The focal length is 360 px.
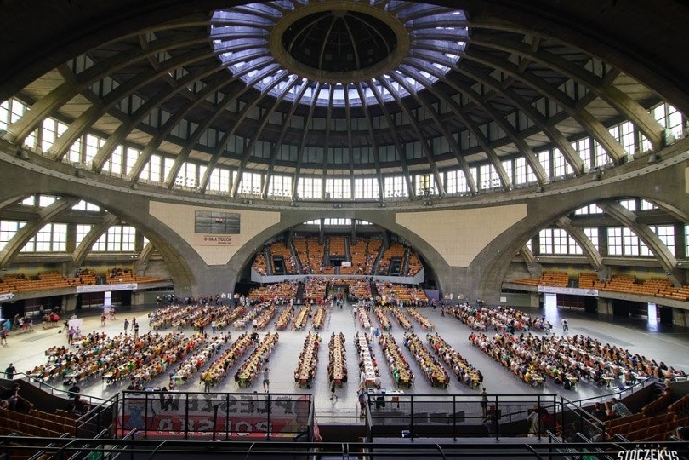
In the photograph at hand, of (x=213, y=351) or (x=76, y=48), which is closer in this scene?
(x=76, y=48)

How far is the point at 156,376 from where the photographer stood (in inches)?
656

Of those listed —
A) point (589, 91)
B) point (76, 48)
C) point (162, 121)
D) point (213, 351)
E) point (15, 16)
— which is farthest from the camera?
point (162, 121)

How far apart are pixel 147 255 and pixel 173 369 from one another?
25.4m

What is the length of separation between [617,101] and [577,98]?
17.5ft

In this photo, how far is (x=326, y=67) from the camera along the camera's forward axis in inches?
1149

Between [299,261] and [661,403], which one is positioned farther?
[299,261]

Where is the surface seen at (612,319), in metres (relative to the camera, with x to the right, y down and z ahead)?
(23.52, 7.83, 32.05)

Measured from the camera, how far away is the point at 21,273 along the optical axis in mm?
30471

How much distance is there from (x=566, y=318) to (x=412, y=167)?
2213 centimetres

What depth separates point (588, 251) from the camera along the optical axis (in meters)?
34.6

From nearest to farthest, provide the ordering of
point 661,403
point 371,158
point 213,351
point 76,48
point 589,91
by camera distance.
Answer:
point 76,48 → point 661,403 → point 213,351 → point 589,91 → point 371,158

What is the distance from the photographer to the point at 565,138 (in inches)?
1181

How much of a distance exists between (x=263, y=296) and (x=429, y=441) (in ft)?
107

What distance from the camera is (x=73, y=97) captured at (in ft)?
74.2

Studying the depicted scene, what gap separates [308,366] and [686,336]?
26.8 metres

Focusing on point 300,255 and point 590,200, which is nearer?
point 590,200

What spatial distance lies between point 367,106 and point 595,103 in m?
19.7

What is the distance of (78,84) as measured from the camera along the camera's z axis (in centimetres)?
2074

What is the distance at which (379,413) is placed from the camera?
10611mm

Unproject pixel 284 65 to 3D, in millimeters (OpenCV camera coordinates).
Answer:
(-4554, -12437, 27292)

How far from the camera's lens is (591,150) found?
30.8 m

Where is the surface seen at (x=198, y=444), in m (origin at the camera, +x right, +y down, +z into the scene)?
(-1.73, 2.54, 4.23)
